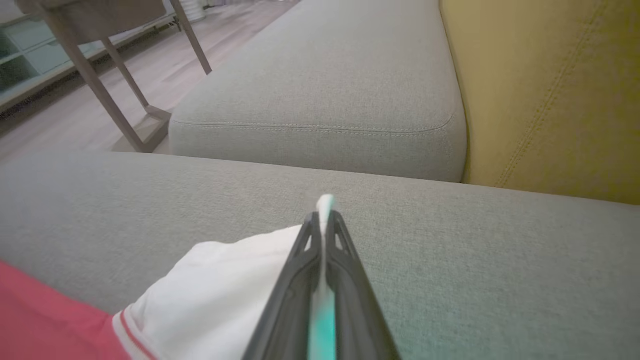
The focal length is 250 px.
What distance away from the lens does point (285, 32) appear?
2.070 feet

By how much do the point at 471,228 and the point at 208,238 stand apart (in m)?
0.209

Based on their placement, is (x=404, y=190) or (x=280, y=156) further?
(x=280, y=156)

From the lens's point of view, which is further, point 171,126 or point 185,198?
point 171,126

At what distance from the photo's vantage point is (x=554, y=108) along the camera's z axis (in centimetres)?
23.9

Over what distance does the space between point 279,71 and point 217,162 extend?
25.9 cm

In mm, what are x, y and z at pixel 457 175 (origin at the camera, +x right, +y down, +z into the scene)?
(214, -38, 380)

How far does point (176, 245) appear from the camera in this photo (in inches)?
7.89

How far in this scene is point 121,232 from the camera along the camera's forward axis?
21.9 centimetres

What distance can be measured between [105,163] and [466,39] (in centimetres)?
64.8

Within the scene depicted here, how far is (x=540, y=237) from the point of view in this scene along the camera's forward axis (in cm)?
17.7

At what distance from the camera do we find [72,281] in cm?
18.7

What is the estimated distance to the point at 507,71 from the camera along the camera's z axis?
0.292 m

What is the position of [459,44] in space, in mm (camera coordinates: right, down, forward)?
(299, -336, 518)

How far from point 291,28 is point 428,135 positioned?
1.728 feet

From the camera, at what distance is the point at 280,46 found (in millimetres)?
545

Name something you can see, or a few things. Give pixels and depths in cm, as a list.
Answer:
- mustard-yellow backrest (550,100): 23.9 cm
